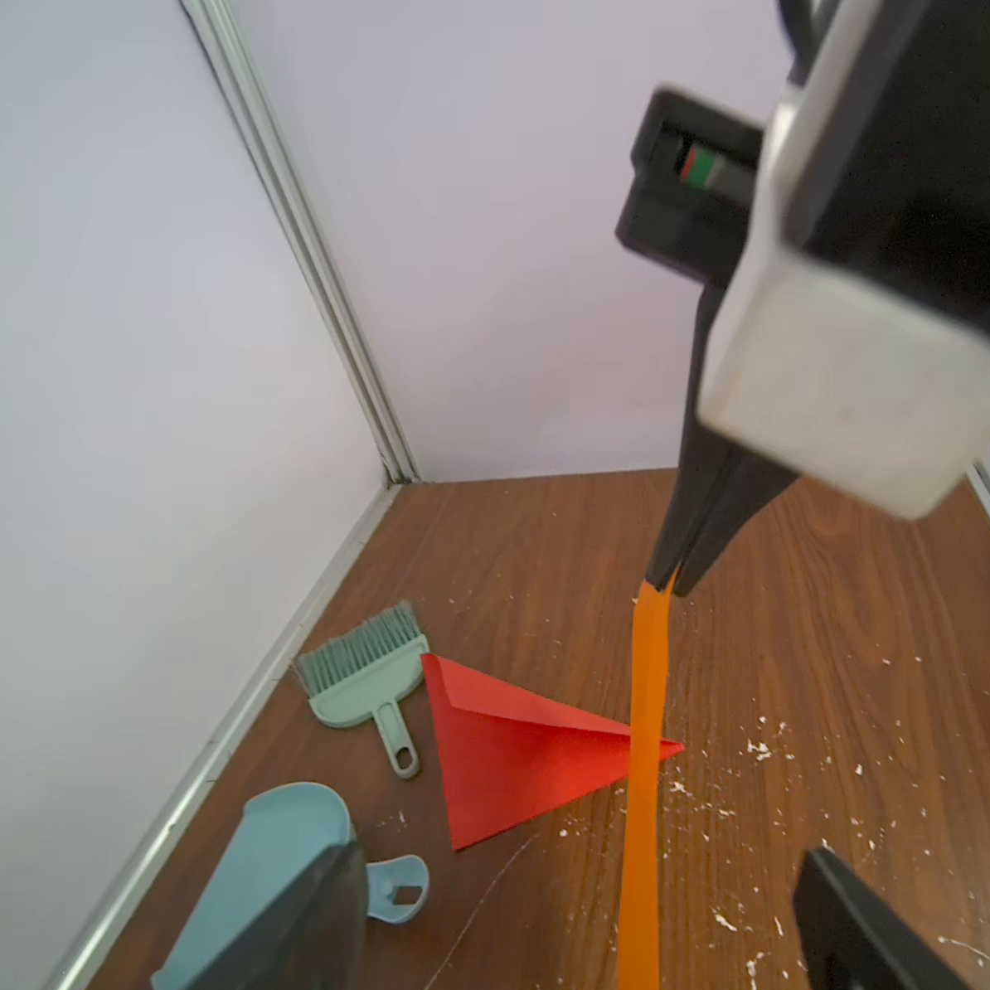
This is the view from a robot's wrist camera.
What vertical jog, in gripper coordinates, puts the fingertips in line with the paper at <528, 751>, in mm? 261 down
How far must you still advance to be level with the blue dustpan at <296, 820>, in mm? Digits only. 242
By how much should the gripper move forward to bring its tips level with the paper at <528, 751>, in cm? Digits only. 27.2
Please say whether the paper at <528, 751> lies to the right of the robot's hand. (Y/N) N
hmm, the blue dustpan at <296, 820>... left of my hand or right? left
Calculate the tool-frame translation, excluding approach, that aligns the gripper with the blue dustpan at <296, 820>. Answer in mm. 220 left, 299 down
